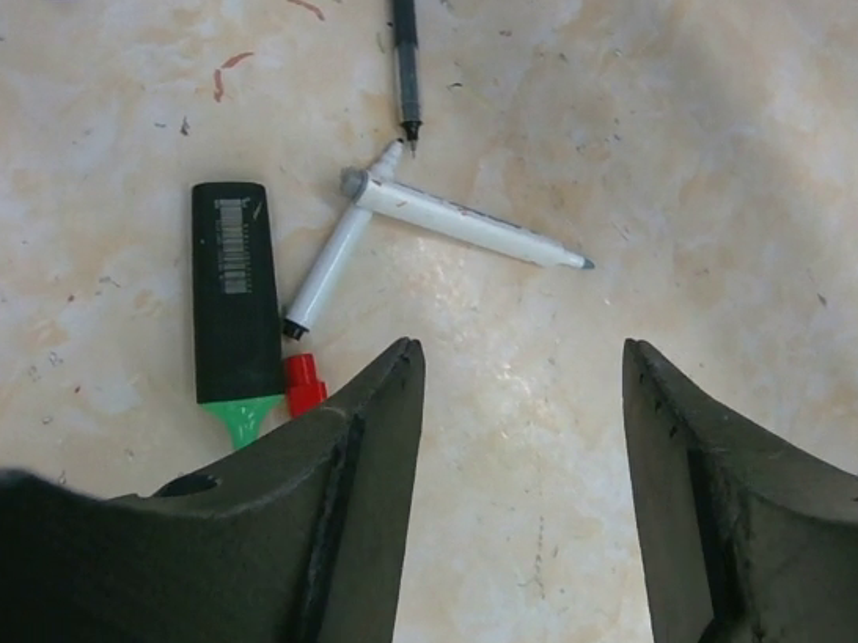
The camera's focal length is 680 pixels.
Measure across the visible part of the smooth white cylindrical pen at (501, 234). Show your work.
True span ≈ 10.9 cm
Opposite edges: (342, 181), (592, 265)
Span in pixels = √((592 − 342)² + (265 − 181)²) = 264 px
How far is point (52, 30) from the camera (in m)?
0.222
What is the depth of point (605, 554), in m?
0.286
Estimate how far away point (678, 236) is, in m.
0.317
